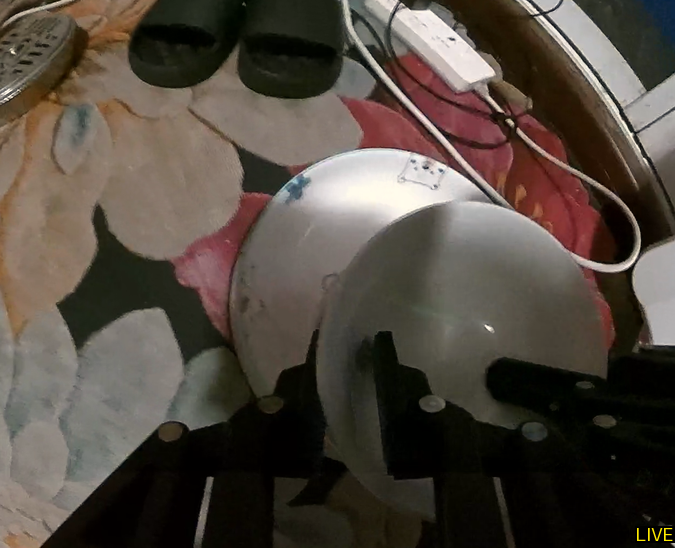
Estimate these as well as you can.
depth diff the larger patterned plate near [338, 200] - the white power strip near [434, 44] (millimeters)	-114
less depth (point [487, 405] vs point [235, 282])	point [487, 405]
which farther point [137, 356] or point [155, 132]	point [155, 132]
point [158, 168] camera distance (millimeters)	207
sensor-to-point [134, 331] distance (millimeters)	177
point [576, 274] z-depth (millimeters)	109
